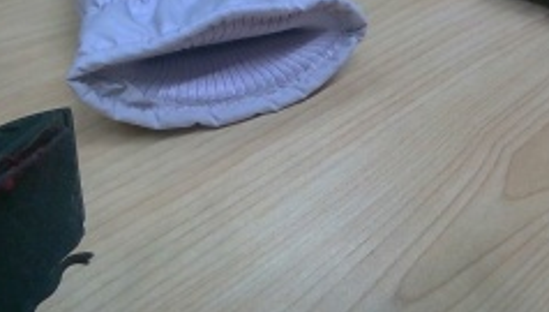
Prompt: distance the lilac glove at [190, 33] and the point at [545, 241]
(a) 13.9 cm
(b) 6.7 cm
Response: (a) 13.9 cm

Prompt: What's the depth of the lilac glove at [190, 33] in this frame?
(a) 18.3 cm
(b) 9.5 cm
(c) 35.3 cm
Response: (a) 18.3 cm

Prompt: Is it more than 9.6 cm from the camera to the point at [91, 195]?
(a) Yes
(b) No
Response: (a) Yes

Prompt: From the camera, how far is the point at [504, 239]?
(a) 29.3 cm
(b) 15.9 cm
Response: (b) 15.9 cm

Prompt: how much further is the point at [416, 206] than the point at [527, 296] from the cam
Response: 2.4 cm

